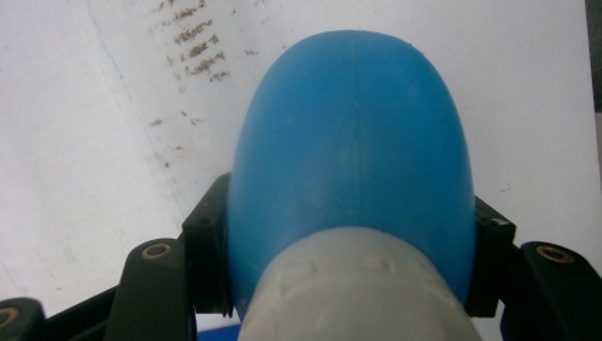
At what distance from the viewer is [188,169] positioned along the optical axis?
231mm

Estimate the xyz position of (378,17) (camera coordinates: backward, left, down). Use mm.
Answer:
(-195, -49, -98)

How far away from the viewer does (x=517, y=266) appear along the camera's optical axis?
0.074 m

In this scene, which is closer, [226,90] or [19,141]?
[226,90]

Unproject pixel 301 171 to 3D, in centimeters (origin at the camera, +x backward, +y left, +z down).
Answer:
(-7.4, 0.0, 0.0)

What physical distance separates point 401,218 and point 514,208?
0.642 ft

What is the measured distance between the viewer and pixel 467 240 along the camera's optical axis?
0.260 ft

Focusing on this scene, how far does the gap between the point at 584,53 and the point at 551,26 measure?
27mm

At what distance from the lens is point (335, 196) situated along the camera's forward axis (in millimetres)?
71

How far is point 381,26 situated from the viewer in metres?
0.196

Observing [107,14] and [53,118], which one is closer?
[107,14]

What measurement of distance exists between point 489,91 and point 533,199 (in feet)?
0.277

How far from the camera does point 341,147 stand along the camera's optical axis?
0.241 ft

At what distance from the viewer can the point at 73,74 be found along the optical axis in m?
0.221

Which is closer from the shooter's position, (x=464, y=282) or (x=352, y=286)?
(x=352, y=286)

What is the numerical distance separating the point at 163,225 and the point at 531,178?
0.901ft

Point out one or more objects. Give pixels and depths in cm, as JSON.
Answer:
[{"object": "blue bottle", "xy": [352, 149], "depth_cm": 7.3}, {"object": "white cap", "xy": [355, 291], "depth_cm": 5.3}]

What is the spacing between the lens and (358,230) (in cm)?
6.8
